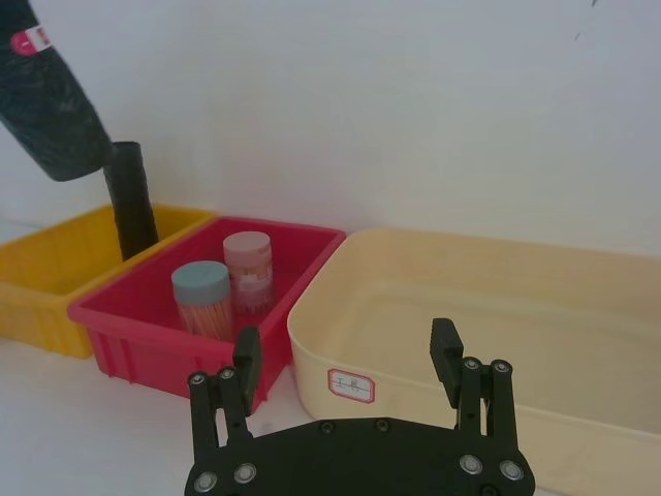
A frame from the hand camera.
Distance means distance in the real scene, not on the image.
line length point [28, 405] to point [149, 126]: 35 centimeters.
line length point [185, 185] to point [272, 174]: 13 centimeters.
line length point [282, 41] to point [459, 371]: 40 centimeters.
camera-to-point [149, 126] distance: 53 centimeters.
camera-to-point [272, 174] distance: 50 centimeters.
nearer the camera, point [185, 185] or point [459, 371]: Point [459, 371].
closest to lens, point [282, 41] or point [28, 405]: Point [28, 405].
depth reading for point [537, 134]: 39 centimeters.
